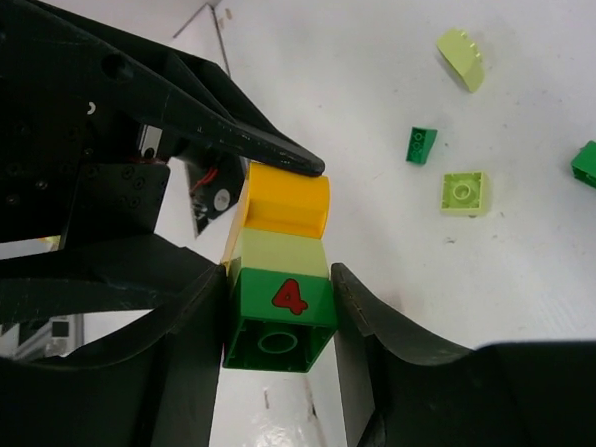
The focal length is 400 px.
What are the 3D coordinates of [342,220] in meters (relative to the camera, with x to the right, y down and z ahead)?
(0.046, -0.003, 0.408)

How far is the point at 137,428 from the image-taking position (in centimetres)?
6.5

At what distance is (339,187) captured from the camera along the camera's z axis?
41.9 centimetres

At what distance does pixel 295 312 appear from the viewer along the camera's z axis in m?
0.123

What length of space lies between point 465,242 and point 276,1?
1.437 feet

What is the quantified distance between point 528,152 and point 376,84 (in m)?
0.171

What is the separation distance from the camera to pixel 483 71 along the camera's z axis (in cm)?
34.3

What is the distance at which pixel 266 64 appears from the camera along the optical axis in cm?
54.1

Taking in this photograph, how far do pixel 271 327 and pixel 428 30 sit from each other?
1.222ft

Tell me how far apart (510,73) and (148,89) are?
0.314 m

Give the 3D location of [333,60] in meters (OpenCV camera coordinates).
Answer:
(0.042, -0.192, 0.463)

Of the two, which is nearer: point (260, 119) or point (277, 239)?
point (277, 239)

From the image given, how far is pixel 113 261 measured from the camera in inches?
6.66

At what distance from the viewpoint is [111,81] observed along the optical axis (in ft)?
0.419

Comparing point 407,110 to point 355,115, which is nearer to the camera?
point 407,110

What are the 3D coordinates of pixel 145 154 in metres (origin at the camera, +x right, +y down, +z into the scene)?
(-0.075, -0.034, 0.193)

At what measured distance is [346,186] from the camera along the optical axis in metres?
0.413

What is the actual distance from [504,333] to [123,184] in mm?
279

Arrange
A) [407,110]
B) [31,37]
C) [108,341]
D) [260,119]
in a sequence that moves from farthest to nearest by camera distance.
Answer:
[407,110] > [260,119] > [31,37] > [108,341]

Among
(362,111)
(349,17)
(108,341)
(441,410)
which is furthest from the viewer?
(349,17)

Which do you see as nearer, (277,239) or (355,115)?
(277,239)

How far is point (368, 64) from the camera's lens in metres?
0.429

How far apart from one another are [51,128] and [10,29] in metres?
0.042
